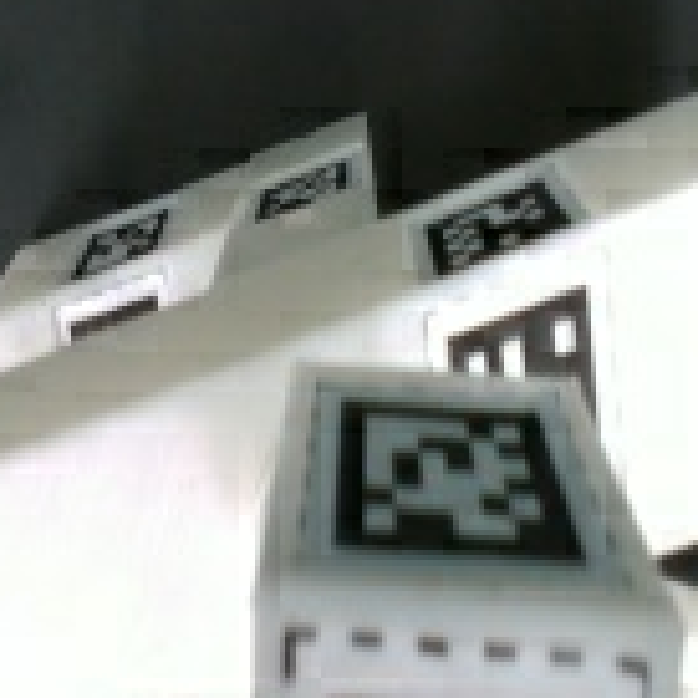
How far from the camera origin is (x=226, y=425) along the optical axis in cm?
11.3

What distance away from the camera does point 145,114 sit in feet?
0.668

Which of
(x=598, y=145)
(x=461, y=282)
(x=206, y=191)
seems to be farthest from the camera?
(x=206, y=191)

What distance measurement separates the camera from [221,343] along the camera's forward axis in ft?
0.392

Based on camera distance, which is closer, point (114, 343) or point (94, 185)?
point (114, 343)

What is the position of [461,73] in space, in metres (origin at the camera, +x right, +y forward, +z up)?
(0.028, 0.203, 0.039)

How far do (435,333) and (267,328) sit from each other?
2.5 centimetres

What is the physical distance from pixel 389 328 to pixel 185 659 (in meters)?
0.041

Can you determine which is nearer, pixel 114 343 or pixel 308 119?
pixel 114 343

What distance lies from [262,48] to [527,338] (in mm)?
110

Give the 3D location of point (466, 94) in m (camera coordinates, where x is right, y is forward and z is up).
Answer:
(0.030, 0.204, 0.037)

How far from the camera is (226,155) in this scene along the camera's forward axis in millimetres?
206

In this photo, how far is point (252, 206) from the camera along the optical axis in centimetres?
17.4

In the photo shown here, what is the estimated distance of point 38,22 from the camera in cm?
20.0

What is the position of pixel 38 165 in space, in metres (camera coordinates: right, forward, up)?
(-0.078, 0.205, 0.026)

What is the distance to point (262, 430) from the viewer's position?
11.4cm

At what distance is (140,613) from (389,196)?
109 mm

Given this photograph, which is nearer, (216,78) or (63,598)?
(63,598)

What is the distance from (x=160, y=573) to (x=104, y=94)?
0.351 feet

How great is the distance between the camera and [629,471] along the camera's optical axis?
0.374 ft

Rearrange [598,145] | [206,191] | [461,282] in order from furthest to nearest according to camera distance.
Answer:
[206,191]
[598,145]
[461,282]

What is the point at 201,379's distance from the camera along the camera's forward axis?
11.3 cm

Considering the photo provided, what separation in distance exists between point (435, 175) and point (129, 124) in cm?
7.8
